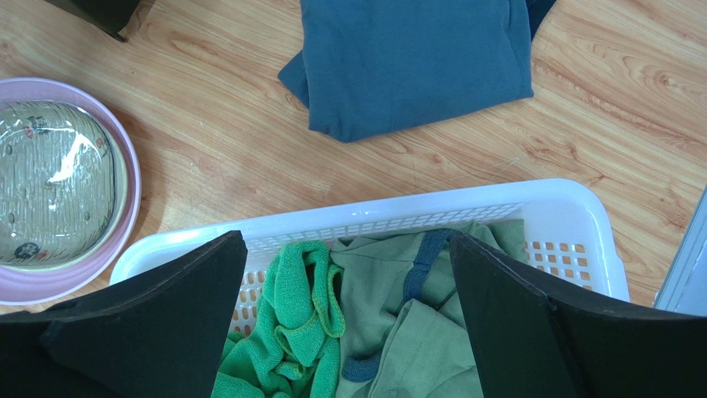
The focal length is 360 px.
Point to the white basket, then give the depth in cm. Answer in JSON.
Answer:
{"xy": [373, 220], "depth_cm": 24.9}

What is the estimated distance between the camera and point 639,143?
0.36m

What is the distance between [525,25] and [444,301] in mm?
267

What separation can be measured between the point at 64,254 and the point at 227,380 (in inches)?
7.54

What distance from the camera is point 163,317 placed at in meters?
0.09

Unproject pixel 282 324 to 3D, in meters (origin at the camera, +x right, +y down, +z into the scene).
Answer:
(-0.054, 0.103, 0.291)

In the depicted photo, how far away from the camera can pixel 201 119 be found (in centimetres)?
34.6

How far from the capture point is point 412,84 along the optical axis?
0.32 m

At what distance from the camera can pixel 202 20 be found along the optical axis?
1.148 ft

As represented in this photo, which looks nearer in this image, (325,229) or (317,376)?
(325,229)

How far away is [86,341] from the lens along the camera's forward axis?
0.06 metres

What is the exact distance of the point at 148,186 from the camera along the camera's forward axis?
341 millimetres

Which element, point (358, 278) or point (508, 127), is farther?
point (508, 127)

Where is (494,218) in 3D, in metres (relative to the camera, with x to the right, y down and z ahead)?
(0.126, 0.018, 0.306)

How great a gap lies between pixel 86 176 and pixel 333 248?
0.24 meters

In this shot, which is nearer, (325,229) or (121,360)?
(121,360)

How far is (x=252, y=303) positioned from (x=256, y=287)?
1.6cm

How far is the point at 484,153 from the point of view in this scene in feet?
1.17
